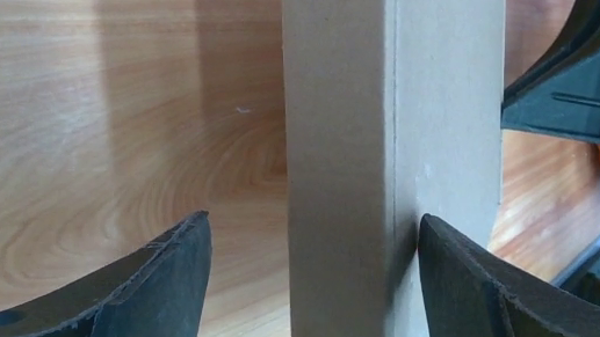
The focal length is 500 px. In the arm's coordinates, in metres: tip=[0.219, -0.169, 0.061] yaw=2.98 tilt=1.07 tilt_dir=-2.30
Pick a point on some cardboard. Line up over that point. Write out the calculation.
Cardboard: at (392, 9)
Where the gripper would land: (312, 223)
Offset right in the image ≈ -0.005 m (as if seen from straight overhead; perspective puts the point's pixel right of the landing spot)
Offset up in the image ≈ 0.057 m
Image right, in the arm's axes = (cos(yaw), sin(yaw)) = (cos(2.98), sin(2.98)) = (-0.987, 0.161)
Image up, in the arm's axes = (-sin(yaw), cos(yaw)) = (-0.161, -0.987)
Move = offset right × image right + offset up × image up = -0.005 × (-0.987, 0.161) + 0.057 × (-0.161, -0.987) = (-0.004, -0.057) m
Target = tip + move = (0.219, -0.169) + (-0.004, -0.057) = (0.215, -0.226) m
Distance to move = √((-0.004)² + (-0.057)²) = 0.057 m
Lined up to begin with (within 0.02 m)? 0.057 ≥ 0.02, so no
